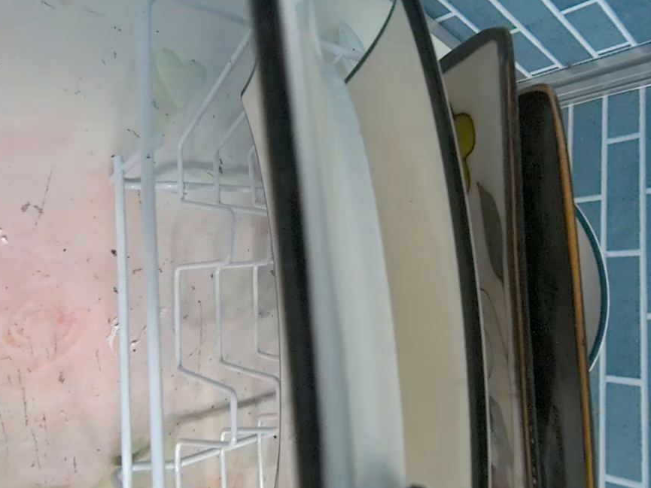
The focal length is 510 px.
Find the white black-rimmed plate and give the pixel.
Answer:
(333, 300)

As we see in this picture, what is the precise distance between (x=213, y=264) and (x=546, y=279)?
20.4 cm

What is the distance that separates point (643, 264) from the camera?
519mm

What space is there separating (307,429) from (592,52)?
0.623 metres

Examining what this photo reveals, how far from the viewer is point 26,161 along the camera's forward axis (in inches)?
10.86

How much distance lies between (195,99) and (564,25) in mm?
404

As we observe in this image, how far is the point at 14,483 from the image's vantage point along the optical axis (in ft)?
0.879

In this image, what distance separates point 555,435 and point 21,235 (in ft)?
0.901

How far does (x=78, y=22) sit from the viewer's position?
0.294 meters

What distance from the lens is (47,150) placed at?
0.282 m

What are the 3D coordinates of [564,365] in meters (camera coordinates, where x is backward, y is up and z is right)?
(-0.215, -0.049, 0.104)

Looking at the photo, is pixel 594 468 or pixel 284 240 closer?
pixel 284 240

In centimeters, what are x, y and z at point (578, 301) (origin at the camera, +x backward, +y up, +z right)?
(-20.9, -2.3, 10.8)

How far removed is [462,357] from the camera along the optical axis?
0.463 feet

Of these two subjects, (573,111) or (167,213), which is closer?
(167,213)

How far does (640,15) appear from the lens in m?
0.484

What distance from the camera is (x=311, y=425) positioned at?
0.066 m

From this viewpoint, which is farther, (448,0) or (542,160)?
(448,0)

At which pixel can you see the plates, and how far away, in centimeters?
(555, 300), 21.7 centimeters
